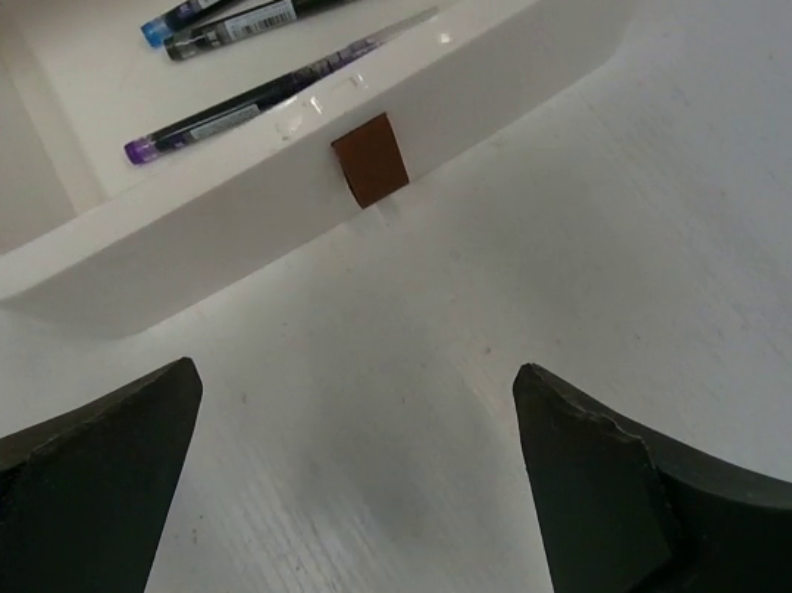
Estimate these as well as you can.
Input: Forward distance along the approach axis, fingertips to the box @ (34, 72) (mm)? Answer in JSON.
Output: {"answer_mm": 166}
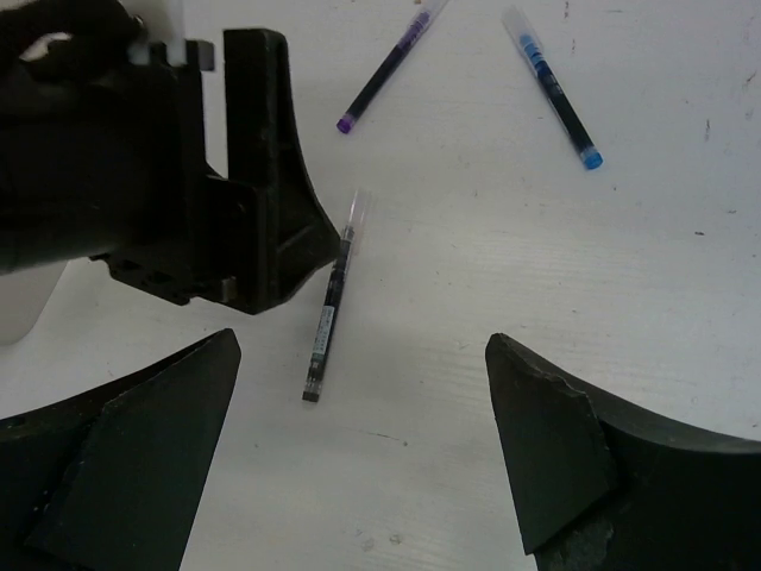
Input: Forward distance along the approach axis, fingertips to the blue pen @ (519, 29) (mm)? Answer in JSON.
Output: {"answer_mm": 275}
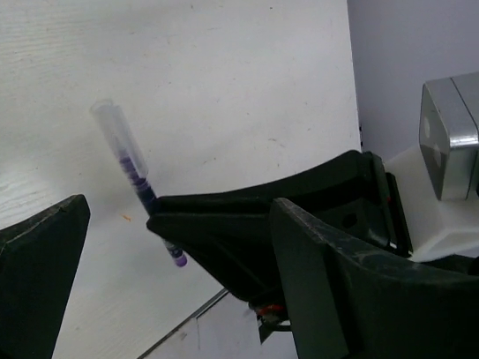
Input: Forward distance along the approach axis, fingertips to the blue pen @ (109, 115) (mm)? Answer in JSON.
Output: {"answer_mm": 143}
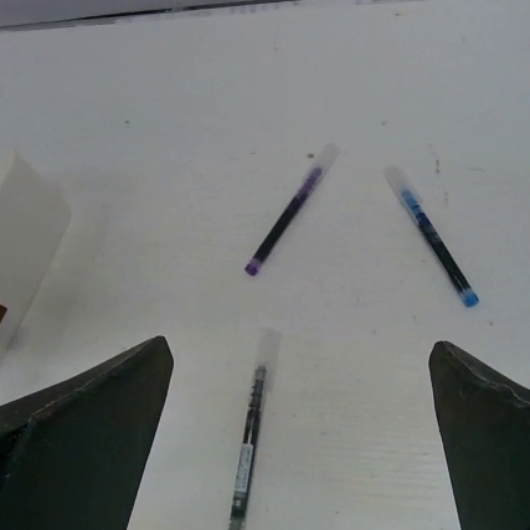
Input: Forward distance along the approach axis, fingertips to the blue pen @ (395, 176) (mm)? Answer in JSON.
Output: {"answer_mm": 258}
